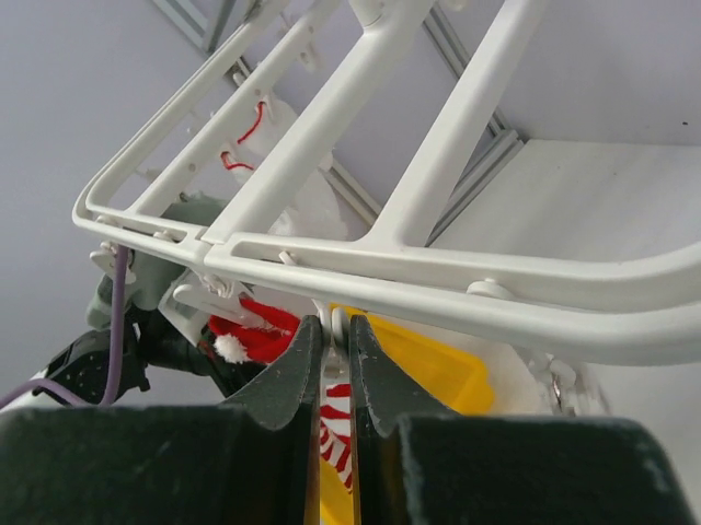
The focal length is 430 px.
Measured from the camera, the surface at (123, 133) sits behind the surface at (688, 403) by 0.242 metres.
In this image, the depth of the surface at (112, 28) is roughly 0.580 metres.
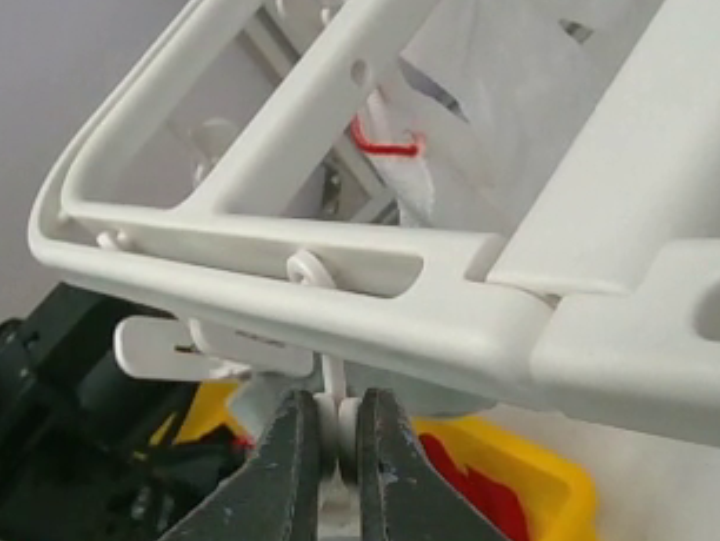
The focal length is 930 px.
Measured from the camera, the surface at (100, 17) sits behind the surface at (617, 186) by 0.531 metres.
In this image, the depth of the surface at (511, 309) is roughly 0.121 metres.
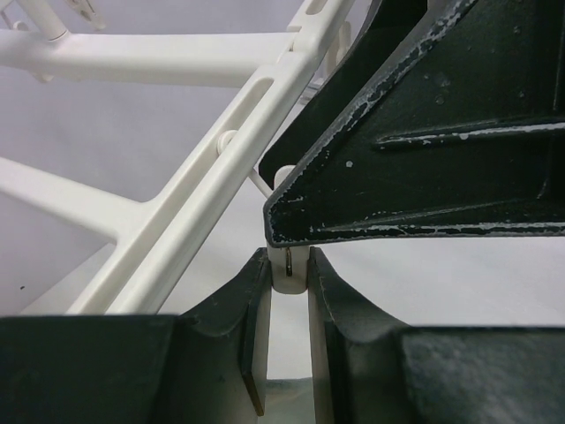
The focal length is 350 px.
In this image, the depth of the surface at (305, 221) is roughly 0.088 metres.
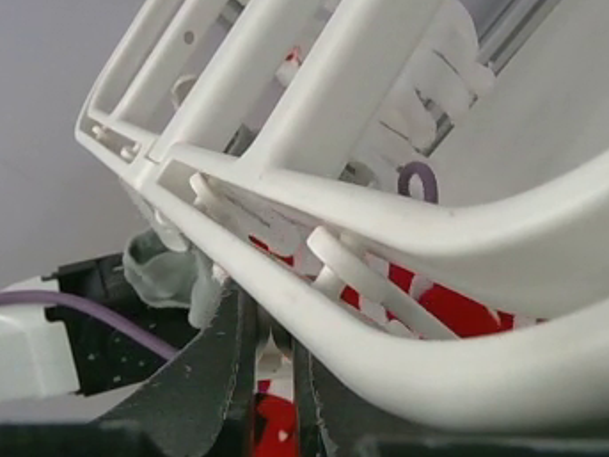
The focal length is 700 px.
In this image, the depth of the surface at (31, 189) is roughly 0.684 metres.
